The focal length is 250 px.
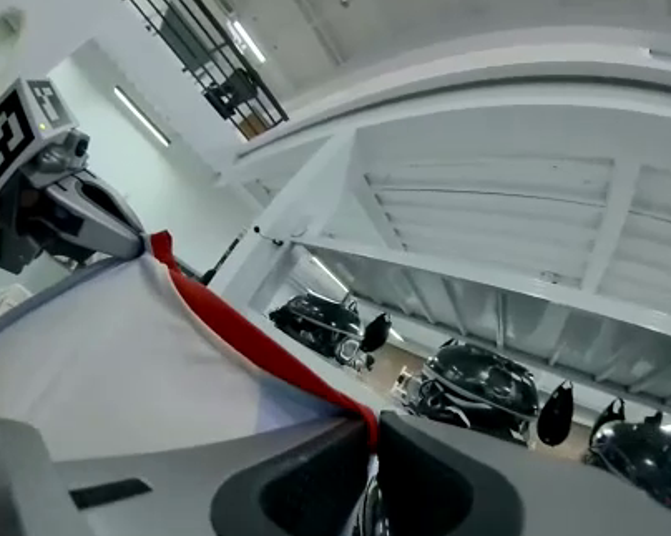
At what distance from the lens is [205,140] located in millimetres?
3280

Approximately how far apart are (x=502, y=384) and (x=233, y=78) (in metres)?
4.502

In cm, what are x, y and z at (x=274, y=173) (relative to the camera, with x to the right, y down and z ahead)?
(-65.8, -100.6, 264.6)

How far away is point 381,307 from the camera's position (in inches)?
57.36

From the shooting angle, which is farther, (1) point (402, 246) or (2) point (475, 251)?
(1) point (402, 246)

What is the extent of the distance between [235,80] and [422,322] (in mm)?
4103

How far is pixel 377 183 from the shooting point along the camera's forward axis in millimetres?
2246

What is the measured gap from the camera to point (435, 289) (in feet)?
2.900

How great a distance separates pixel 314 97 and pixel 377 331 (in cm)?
521.8

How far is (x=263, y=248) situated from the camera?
1251 millimetres

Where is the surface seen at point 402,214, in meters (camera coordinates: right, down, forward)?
(0.648, -0.532, 2.392)

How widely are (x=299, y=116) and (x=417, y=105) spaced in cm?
136.2

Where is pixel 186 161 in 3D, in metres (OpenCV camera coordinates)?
(-2.593, -1.836, 4.032)

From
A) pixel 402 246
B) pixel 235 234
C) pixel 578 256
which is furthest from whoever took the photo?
pixel 235 234

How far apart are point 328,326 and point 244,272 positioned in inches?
19.66

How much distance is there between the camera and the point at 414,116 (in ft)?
3.873

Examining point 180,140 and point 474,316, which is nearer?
point 474,316

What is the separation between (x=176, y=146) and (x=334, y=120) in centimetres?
346.3

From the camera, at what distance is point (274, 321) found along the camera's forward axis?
3.321ft

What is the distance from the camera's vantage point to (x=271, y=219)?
50.74 inches

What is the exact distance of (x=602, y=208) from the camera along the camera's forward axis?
989 mm

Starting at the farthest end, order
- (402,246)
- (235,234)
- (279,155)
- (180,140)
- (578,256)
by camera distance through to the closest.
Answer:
(235,234) → (180,140) → (402,246) → (279,155) → (578,256)

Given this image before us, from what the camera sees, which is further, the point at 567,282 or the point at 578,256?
the point at 567,282
